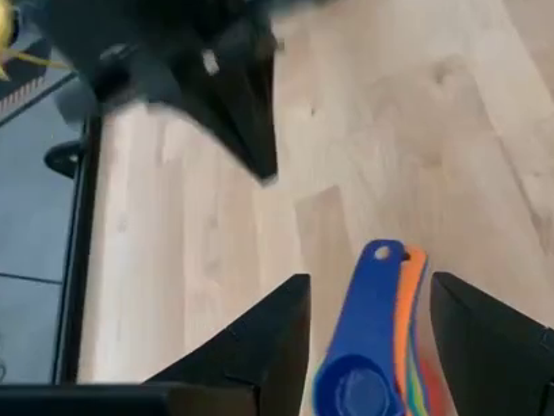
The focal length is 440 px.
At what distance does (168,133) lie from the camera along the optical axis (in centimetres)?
58.2

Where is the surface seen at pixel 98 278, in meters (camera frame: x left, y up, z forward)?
(0.212, -0.085, 0.555)

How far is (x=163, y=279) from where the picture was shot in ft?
1.597

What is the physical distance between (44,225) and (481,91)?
2.649m

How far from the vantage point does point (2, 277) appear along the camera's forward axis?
262.6cm

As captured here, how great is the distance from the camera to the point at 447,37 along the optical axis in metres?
0.388

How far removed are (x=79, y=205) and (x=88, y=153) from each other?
8.0cm

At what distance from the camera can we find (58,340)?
528mm

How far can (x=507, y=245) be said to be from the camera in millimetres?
291

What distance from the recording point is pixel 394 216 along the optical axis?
1.156 ft

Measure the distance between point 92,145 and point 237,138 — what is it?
468 mm

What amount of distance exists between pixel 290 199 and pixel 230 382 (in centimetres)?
36.8

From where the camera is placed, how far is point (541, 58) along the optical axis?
327 millimetres

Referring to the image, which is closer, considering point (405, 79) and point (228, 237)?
point (405, 79)

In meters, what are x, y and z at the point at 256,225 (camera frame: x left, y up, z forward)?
(0.018, -0.017, 0.437)

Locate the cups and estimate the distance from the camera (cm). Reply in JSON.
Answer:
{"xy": [366, 378], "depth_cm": 25.8}

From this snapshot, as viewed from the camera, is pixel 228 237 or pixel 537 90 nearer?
pixel 537 90

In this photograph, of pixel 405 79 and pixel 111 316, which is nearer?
pixel 405 79
